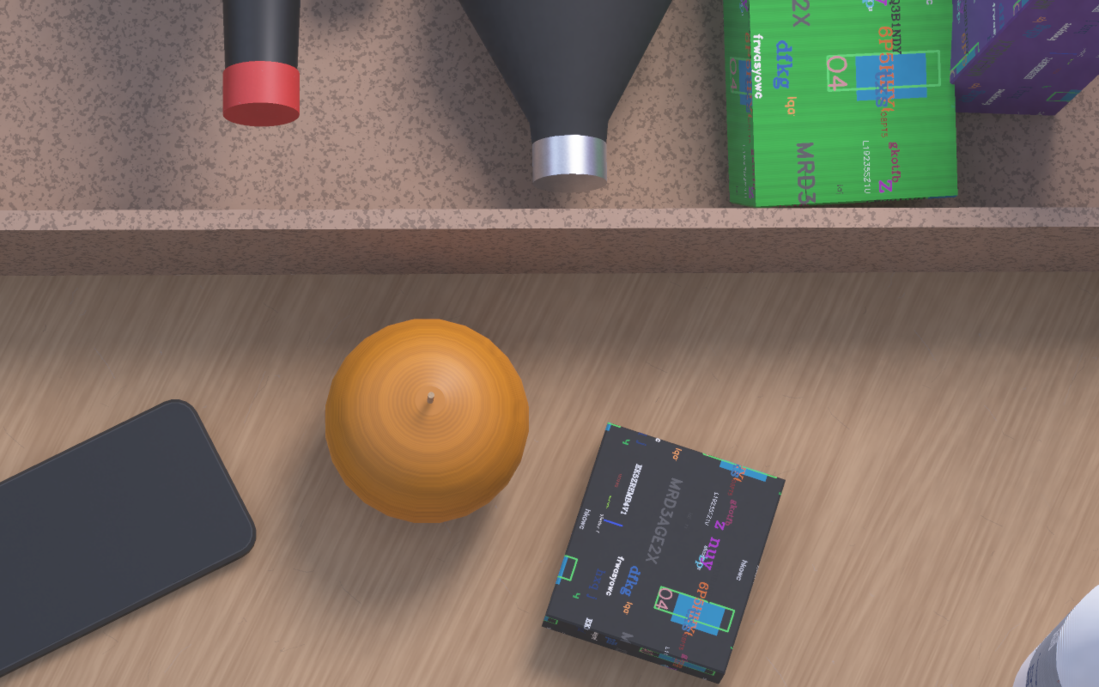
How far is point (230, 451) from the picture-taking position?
6.530 feet

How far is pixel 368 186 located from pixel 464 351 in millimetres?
113

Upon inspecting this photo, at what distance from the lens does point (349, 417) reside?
1.932 meters

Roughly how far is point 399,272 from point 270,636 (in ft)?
0.522

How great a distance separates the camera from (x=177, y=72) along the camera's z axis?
2.022 metres

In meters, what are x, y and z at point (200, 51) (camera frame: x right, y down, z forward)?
(-0.144, -0.121, 2.024)

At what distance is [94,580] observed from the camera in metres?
1.967

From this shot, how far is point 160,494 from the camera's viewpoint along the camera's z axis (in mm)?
1976

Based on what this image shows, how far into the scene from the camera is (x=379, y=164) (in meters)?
2.018

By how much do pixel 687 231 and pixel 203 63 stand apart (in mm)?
222

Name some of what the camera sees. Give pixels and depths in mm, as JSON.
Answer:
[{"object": "box", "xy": [664, 553], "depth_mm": 1964}]

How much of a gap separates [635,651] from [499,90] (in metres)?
0.242

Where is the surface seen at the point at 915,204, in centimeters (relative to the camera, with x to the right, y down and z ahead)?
(15.1, -5.7, 202.8)

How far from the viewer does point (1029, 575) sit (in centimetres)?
199.8

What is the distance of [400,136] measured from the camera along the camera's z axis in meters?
2.021
